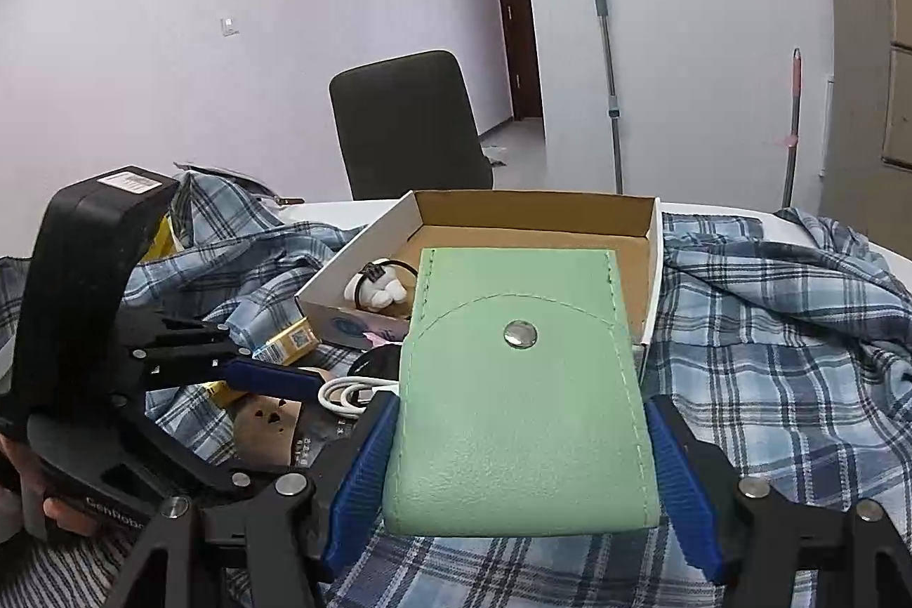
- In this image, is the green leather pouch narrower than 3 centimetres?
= No
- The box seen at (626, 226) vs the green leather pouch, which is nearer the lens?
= green leather pouch
